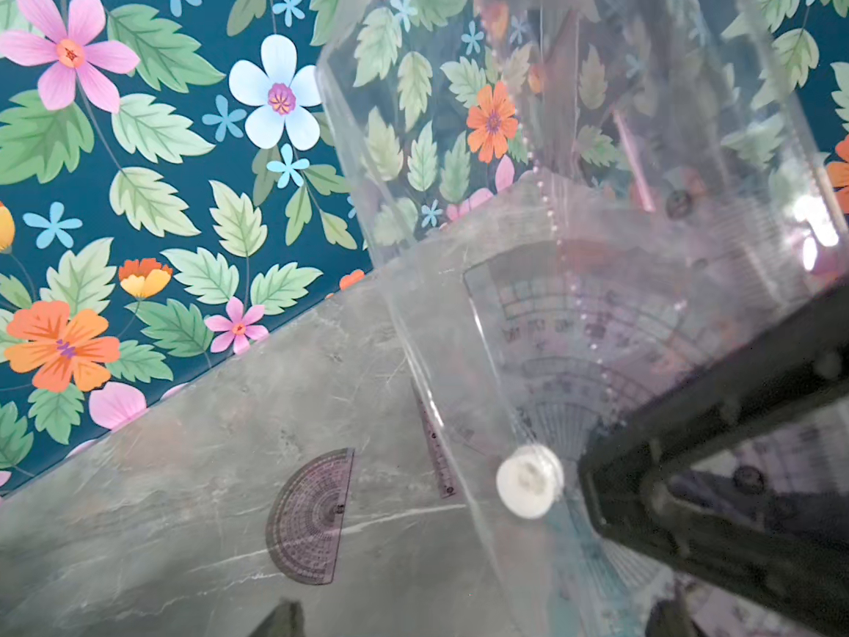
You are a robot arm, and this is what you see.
[INFO] the purple protractor located at x=301, y=530 real-world length: 8.7 cm.
